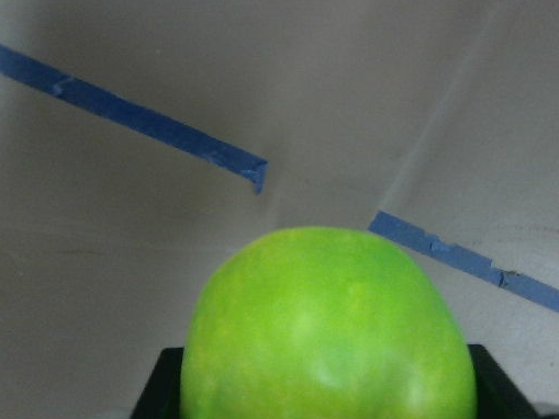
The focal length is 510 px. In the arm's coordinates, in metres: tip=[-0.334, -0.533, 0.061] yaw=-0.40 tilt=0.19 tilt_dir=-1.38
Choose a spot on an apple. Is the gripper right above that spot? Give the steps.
Apple: at (323, 338)
Going straight down, the gripper lands at: (295, 276)
Error right in the image ≈ -0.004 m
Error up in the image ≈ 0.025 m (measured in the arm's xy plane; from this camera angle, the point appears below the landing spot)
Image right, in the arm's axes = (cos(yaw), sin(yaw)) = (cos(-0.40), sin(-0.40)) = (0.921, -0.389)
Image up, in the arm's axes = (-sin(yaw), cos(yaw)) = (0.389, 0.921)
Move = error right × image right + error up × image up = -0.004 × (0.921, -0.389) + 0.025 × (0.389, 0.921) = (0.006, 0.025) m
Goal = tip + move = (-0.334, -0.533) + (0.006, 0.025) = (-0.328, -0.508) m
Length of the move = √(0.006² + 0.025²) = 0.026 m
Lined up (within 0.02 m)? 0.026 ≥ 0.02, so no
